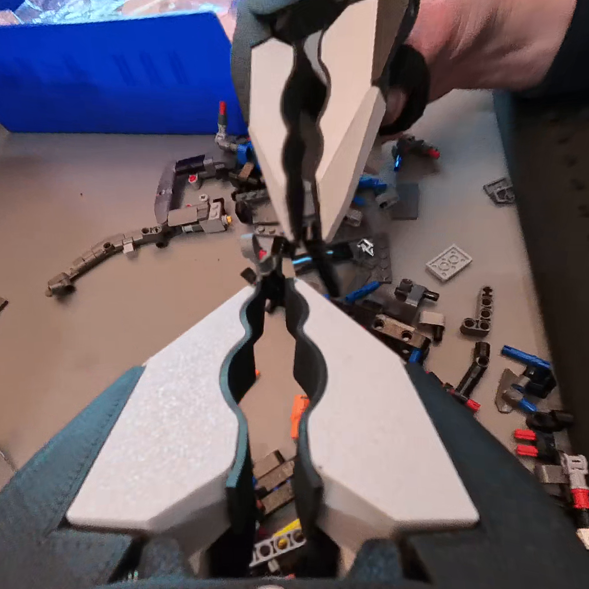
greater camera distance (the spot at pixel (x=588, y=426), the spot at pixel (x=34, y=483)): the spot at pixel (x=588, y=426)
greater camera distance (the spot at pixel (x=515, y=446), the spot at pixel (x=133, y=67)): the spot at pixel (x=133, y=67)
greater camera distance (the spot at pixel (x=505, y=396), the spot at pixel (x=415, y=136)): the spot at pixel (x=415, y=136)
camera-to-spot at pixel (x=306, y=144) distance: 20.5 cm
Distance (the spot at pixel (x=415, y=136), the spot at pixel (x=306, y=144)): 17.2 cm
